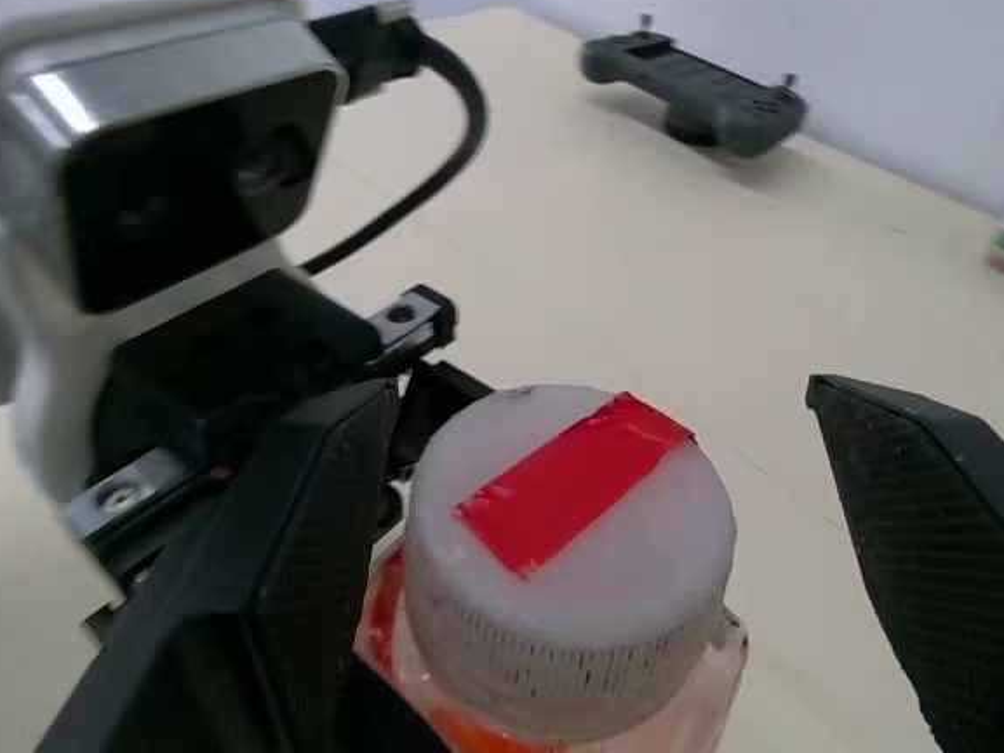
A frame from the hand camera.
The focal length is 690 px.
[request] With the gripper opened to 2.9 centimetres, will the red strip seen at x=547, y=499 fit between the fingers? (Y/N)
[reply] Y.
